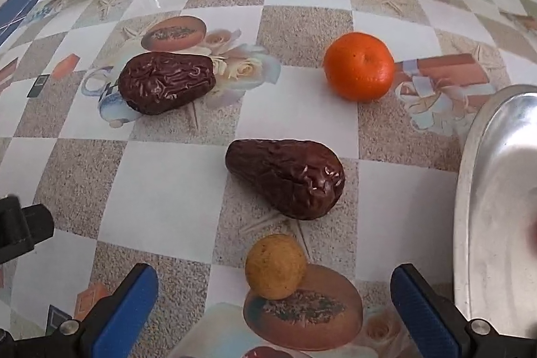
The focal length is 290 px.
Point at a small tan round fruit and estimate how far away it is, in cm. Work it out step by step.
Position in the image: (276, 272)
Endpoints: (247, 281), (304, 252)
Apparent size = √((304 - 247)² + (281 - 252)²) = 64 px
Real size ≈ 2.5 cm
Depth = focal length × real size / apparent size = 290 × 2.5 / 64 = 11.3 cm
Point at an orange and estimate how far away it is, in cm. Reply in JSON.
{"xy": [359, 66], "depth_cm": 13.2}
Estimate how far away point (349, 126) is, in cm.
15.3
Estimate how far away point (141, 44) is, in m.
0.187
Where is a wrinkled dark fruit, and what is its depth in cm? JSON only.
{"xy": [286, 185], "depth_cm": 11.4}
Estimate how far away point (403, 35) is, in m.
0.174
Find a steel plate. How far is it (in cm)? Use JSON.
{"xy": [504, 163], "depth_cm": 13.7}
